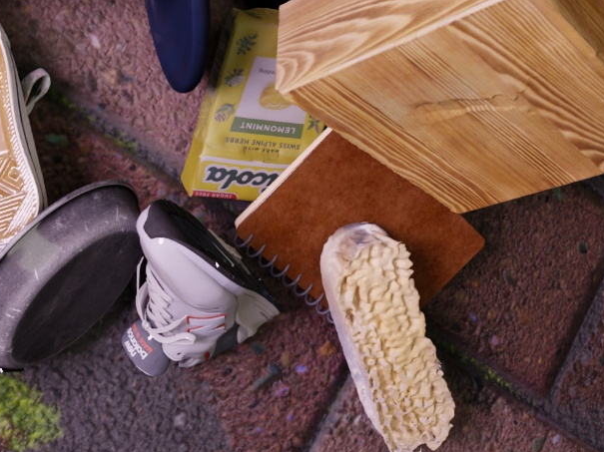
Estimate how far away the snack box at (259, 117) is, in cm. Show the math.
Edge pixels: (278, 10), (223, 199)
True span ~ 18.2 cm
Apparent span = sqrt((278 - 223)**2 + (199 - 10)**2) = 197 px
Focal length ~ 920 px
Distance = focal length * true span / apparent span = 920 * 18.2 / 197 = 85.0 cm
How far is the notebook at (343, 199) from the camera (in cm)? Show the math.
Edge pixels: (279, 175), (431, 298)
True span ~ 19.0 cm
Apparent span = sqrt((431 - 279)**2 + (298 - 175)**2) = 196 px
Distance = focal length * true span / apparent span = 920 * 19.0 / 196 = 89.2 cm
